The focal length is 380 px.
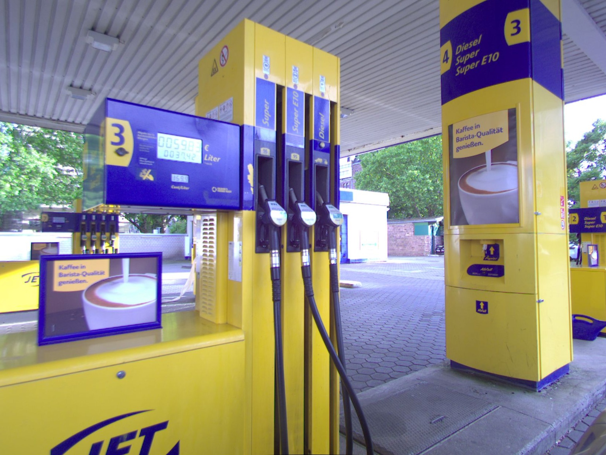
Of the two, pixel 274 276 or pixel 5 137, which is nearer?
pixel 274 276

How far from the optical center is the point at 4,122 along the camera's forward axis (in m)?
10.5

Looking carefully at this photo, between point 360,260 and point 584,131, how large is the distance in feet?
53.4

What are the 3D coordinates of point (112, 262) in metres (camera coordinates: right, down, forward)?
(-3.94, 0.70, 7.93)

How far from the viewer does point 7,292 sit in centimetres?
656

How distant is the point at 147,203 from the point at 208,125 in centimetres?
40

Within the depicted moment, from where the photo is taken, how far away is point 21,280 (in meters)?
6.71

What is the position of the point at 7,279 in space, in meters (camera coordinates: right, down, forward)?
(-5.04, 0.85, 6.57)

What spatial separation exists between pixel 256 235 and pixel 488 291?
1361 cm

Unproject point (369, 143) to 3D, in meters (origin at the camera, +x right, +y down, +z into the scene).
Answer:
(2.42, -2.88, 13.43)

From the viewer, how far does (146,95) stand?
1.25 m

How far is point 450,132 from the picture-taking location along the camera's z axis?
377 cm

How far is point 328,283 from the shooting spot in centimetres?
1098

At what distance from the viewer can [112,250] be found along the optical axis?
313 inches

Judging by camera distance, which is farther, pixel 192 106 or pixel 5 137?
pixel 5 137

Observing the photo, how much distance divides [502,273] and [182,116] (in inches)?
743

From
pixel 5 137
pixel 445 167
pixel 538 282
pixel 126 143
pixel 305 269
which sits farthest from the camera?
pixel 5 137

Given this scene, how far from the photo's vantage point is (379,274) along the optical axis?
16.0 m

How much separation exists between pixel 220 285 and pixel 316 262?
3.00 metres

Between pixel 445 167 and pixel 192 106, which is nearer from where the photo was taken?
pixel 192 106

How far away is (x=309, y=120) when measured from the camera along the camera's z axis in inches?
63.2

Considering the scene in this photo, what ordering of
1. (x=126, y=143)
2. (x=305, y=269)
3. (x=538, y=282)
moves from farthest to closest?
1. (x=538, y=282)
2. (x=305, y=269)
3. (x=126, y=143)

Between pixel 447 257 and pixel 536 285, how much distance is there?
36.5ft
